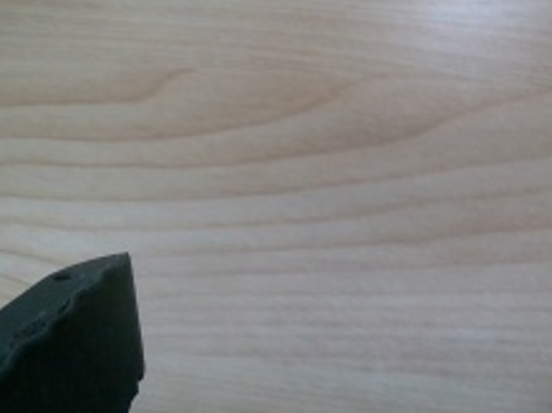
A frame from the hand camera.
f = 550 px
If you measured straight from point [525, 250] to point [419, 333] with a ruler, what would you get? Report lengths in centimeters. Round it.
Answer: I get 3 cm.
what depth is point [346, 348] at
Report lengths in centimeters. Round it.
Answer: Looks like 12 cm.
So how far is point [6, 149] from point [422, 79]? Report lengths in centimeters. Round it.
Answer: Around 12 cm.
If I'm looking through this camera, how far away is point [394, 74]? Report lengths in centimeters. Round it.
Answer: About 16 cm.
